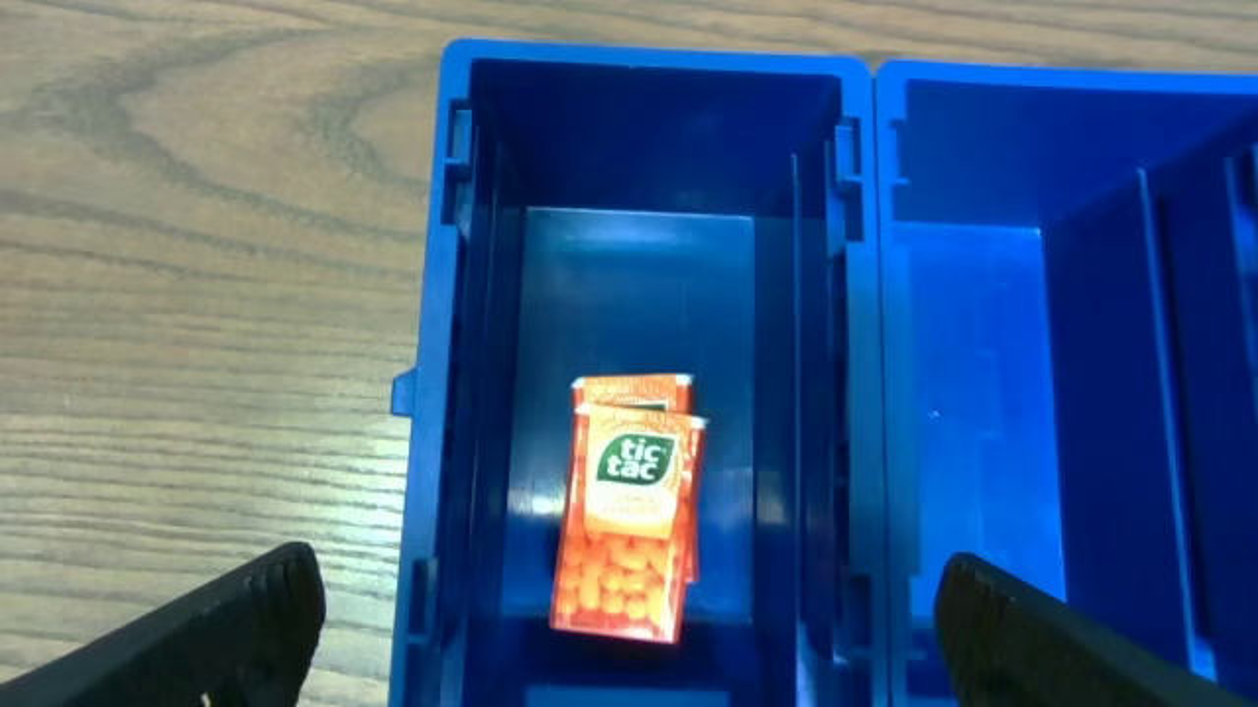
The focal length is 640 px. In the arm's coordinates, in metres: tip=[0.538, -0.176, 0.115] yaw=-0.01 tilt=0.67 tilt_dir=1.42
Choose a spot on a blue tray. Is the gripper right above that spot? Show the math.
Blue tray: pixel (443, 393)
Spot straight below the gripper: (603, 547)
Offset right in the image ≈ -0.035 m
Offset up in the image ≈ 0.034 m
Image right, in the arm's axes = (cos(yaw), sin(yaw)) = (cos(-0.01), sin(-0.01)) = (1.000, -0.010)
Image up, in the arm's axes = (-sin(yaw), cos(yaw)) = (0.010, 1.000)
Move = offset right × image right + offset up × image up = -0.035 × (1.000, -0.010) + 0.034 × (0.010, 1.000) = (-0.035, 0.034) m
New position = tip + move = (0.538, -0.176) + (-0.035, 0.034) = (0.503, -0.142) m
Length of the move = √((-0.035)² + 0.034²) = 0.049 m
Lined up (within 0.02 m)? 0.049 ≥ 0.02, so no
